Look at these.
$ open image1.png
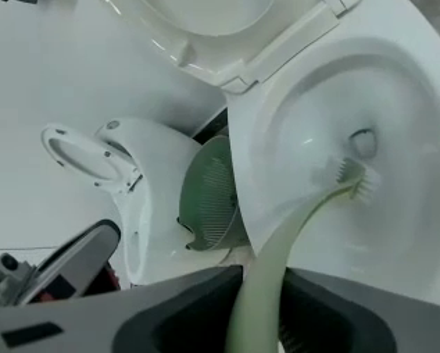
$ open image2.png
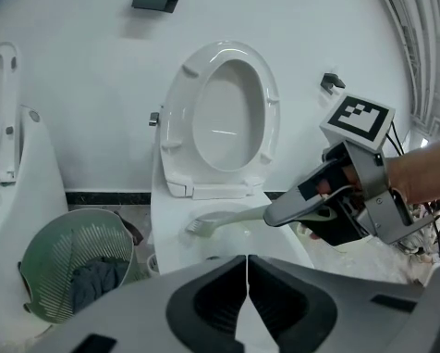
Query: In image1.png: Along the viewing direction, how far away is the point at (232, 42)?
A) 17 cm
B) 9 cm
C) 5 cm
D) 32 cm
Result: D
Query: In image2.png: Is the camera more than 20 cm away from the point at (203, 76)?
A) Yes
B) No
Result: A
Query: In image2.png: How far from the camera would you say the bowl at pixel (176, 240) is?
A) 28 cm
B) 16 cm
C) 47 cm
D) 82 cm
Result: A
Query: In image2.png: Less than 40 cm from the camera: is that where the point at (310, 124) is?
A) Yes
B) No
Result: B
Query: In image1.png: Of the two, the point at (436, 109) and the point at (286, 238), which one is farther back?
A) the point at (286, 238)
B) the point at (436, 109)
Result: B
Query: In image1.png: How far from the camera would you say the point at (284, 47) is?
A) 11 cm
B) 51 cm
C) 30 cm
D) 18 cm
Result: C
